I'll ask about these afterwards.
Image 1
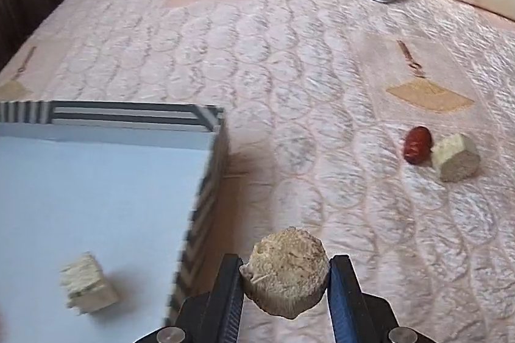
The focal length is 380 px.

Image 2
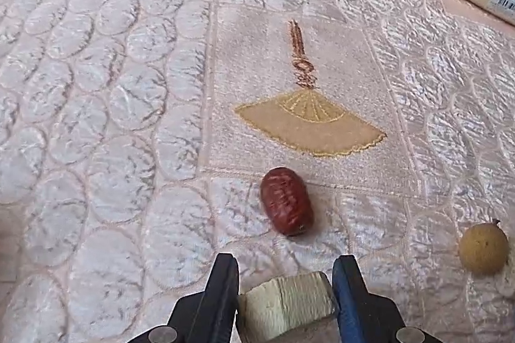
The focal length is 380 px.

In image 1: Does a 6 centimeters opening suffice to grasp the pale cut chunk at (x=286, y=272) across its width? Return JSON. {"value": true}
